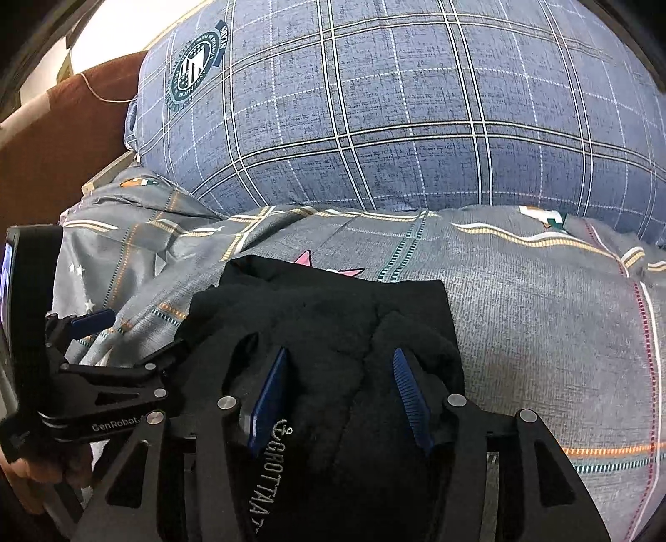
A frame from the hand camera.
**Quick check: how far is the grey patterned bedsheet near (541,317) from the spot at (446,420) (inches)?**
4.7 inches

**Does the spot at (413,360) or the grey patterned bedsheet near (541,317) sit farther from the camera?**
The grey patterned bedsheet near (541,317) lies farther out.

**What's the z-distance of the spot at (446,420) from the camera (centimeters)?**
Roughly 6.9 centimeters.

